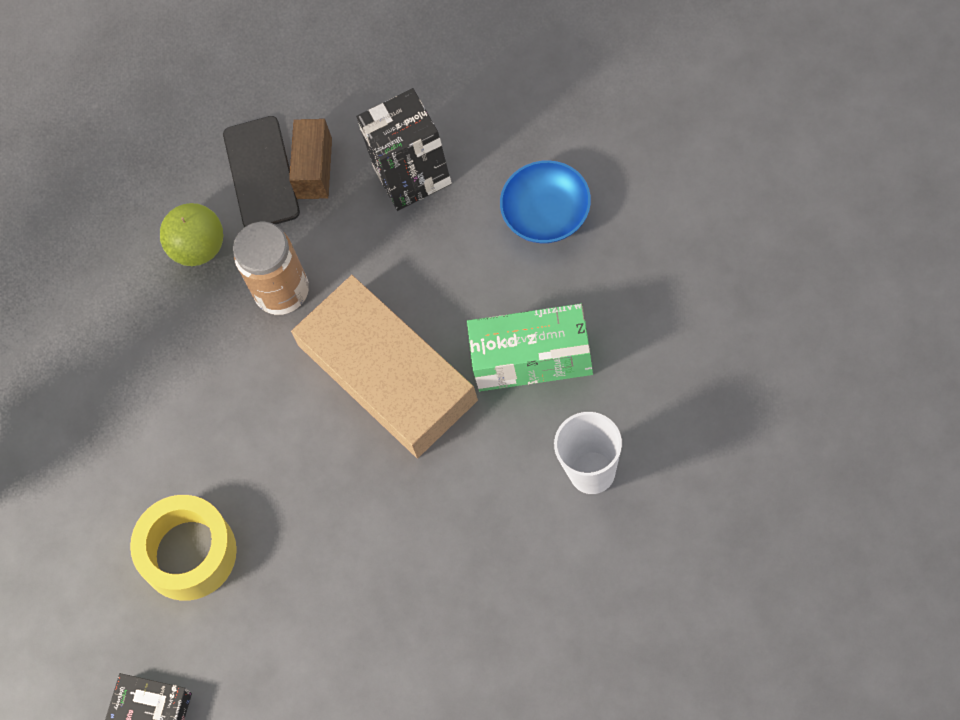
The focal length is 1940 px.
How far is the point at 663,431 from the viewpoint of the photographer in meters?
2.222

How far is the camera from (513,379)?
7.351 feet

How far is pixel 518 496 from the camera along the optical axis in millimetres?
2211

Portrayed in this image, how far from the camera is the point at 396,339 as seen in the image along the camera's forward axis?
224.7 centimetres

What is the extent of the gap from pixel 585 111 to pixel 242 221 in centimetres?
44.3

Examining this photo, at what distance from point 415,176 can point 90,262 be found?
1.378ft

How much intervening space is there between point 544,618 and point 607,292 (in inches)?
15.78

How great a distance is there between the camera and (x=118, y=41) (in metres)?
2.495

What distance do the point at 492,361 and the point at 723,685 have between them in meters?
0.443

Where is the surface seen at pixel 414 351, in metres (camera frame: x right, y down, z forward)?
(-0.076, -0.010, 2.239)

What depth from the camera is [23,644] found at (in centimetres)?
220.7

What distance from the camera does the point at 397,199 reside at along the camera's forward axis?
2336 millimetres

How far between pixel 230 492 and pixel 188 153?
0.454 meters

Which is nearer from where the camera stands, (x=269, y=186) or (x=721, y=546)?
(x=721, y=546)

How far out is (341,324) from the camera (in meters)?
2.261

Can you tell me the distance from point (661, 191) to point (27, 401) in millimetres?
802

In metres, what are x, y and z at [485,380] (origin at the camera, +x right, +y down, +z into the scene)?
(0.006, 0.024, 2.233)

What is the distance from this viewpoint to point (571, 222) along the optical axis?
2.325m

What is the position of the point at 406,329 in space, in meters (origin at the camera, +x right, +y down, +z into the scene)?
(-0.085, -0.035, 2.250)

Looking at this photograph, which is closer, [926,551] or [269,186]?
[926,551]
